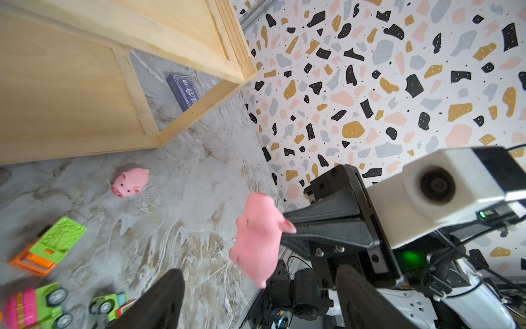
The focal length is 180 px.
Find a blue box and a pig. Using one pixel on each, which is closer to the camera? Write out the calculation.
Blue box: pixel (179, 82), depth ≈ 40.9 cm
Pig: pixel (262, 223), depth ≈ 10.2 cm
Comparison: 10.2 < 40.9
Answer: pig
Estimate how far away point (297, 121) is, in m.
0.671
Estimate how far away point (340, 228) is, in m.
0.138
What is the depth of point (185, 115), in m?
0.282
